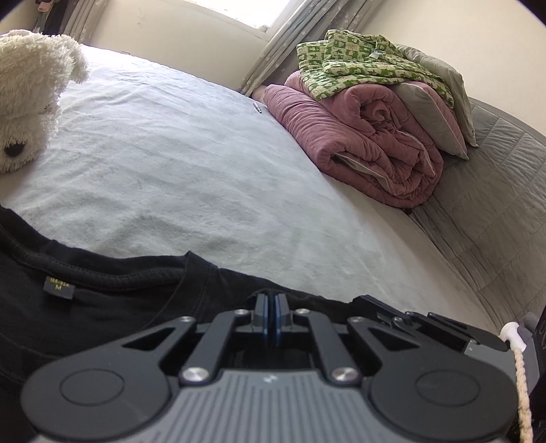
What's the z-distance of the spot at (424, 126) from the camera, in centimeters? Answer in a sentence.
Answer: The distance between the lens and the spot at (424, 126) is 61.0 cm.
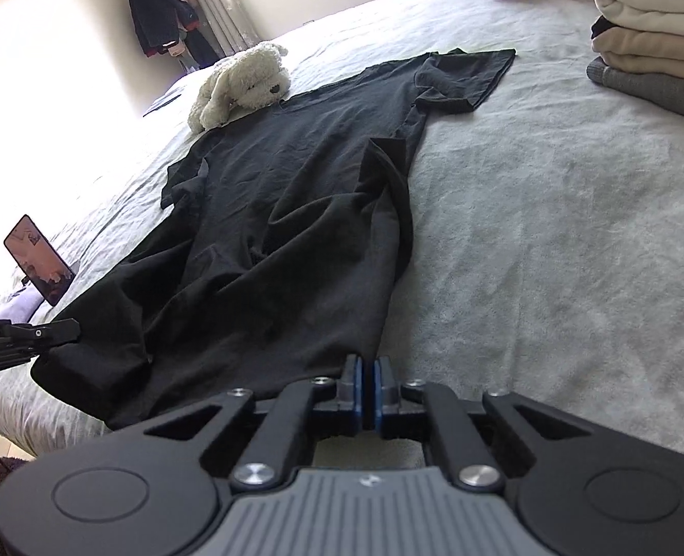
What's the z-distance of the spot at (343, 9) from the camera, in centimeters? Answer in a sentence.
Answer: The distance between the lens and the spot at (343, 9) is 208.7 cm.
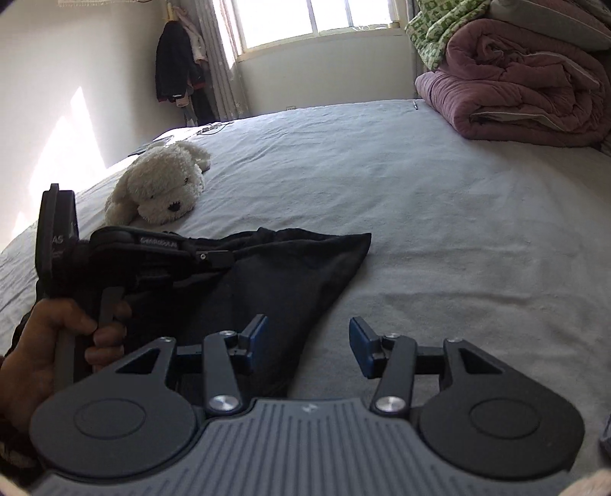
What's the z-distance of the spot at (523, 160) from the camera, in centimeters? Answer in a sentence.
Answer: The distance between the lens and the spot at (523, 160) is 37.9 cm.
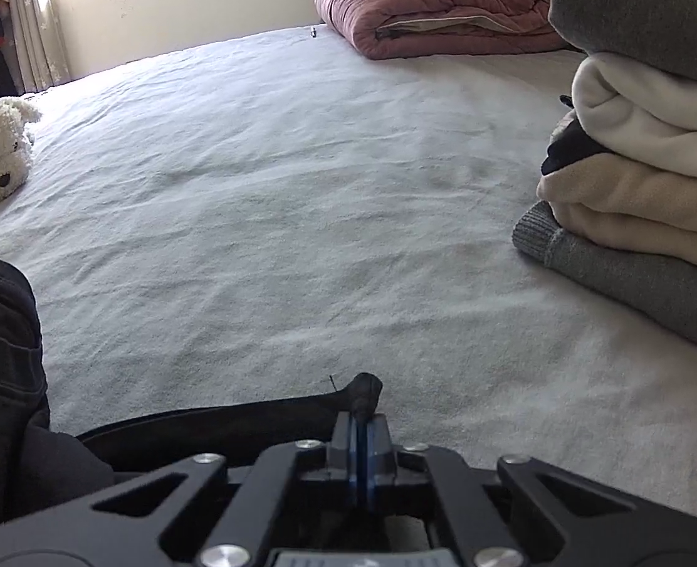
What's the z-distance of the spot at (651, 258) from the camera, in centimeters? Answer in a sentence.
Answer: The distance between the lens and the spot at (651, 258) is 19.5 cm.
